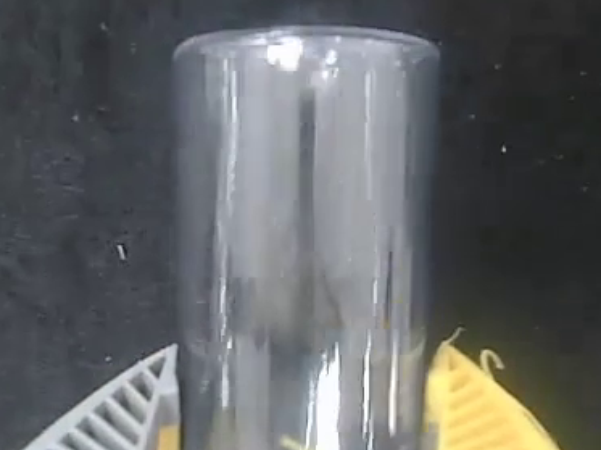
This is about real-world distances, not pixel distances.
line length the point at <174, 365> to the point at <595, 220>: 0.085 m
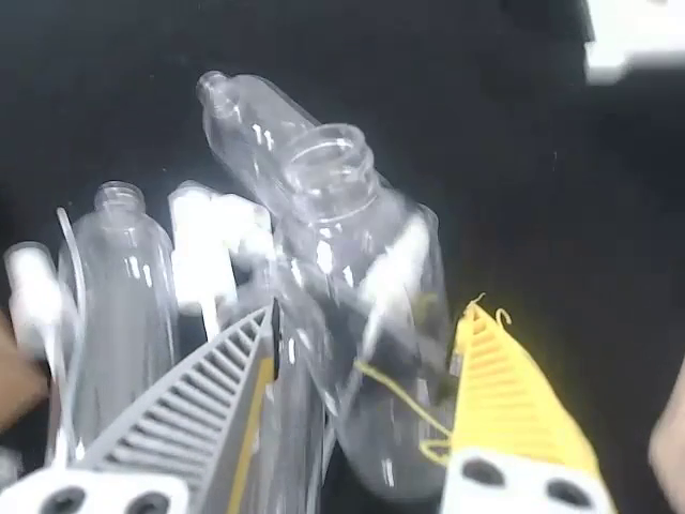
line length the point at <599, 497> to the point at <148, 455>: 0.072 m
